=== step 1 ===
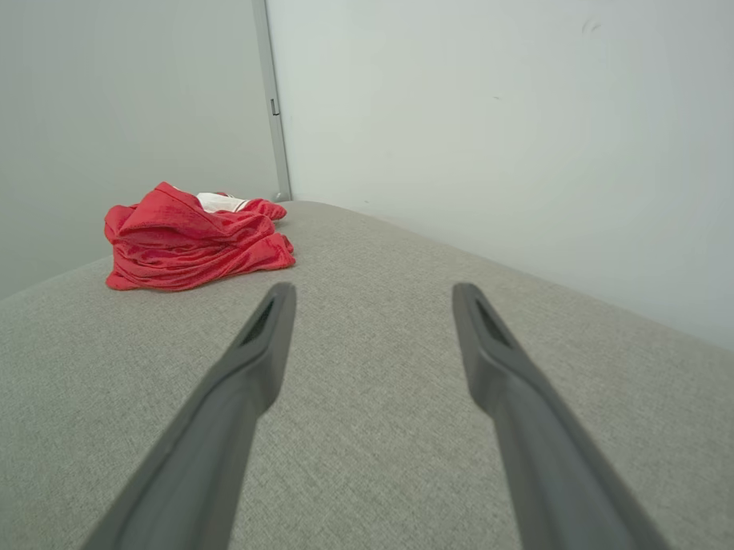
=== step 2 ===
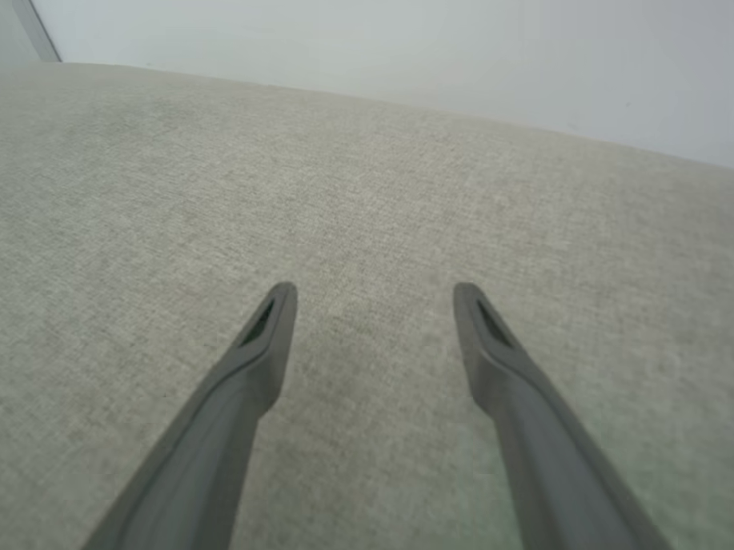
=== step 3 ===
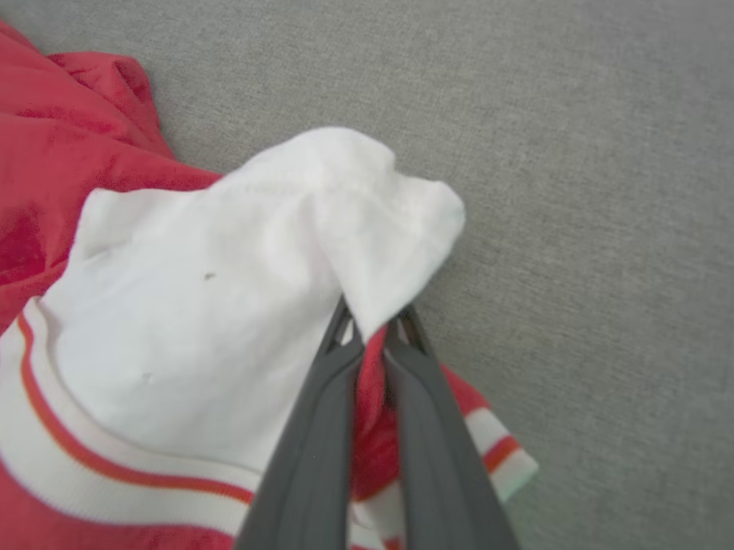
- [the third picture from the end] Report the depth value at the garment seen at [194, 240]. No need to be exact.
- approx. 40cm
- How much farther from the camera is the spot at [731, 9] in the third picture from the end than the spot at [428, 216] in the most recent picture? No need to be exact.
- 28cm
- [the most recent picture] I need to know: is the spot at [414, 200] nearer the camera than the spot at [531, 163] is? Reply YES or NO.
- YES
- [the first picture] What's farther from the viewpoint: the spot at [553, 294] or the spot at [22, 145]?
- the spot at [22, 145]
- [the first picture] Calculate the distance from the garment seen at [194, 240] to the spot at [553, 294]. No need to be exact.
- approx. 38cm
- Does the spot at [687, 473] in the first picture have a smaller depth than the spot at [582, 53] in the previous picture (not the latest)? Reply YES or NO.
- YES
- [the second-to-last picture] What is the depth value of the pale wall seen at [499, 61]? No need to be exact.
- approx. 38cm
